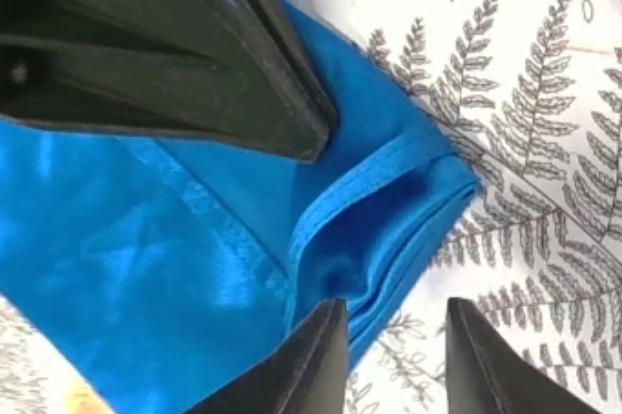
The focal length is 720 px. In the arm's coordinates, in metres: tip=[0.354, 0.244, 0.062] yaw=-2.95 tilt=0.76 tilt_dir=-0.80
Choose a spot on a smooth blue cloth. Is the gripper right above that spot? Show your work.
Smooth blue cloth: pixel (165, 259)
Where the gripper would land: (480, 255)
Gap right in the picture ≈ -0.113 m
Gap up in the picture ≈ -0.018 m
Picture right, in the arm's axes = (cos(yaw), sin(yaw)) = (cos(-2.95), sin(-2.95)) = (-0.982, -0.190)
Picture up, in the arm's axes = (-sin(yaw), cos(yaw)) = (0.190, -0.982)
Move = gap right * picture right + gap up * picture up = -0.113 * (-0.982, -0.190) + (-0.018) * (0.190, -0.982) = (0.108, 0.039) m
Goal = tip + move = (0.354, 0.244) + (0.108, 0.039) = (0.462, 0.283) m
Distance to move = sqrt(0.108^2 + 0.039^2) = 0.115 m
Lined up (within 0.02 m)? 0.115 >= 0.02, so no
